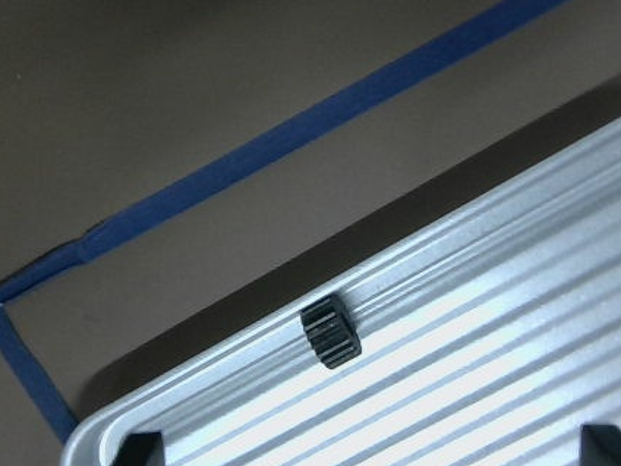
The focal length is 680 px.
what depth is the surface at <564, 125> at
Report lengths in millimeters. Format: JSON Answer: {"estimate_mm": 219}
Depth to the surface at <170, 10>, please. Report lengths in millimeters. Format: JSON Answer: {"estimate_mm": 215}
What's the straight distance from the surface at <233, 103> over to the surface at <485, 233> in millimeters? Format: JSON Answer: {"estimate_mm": 94}
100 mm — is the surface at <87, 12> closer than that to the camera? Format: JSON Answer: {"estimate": false}
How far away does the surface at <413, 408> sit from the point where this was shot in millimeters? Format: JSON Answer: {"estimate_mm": 241}
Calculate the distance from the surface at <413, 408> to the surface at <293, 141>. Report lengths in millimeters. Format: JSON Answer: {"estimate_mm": 102}
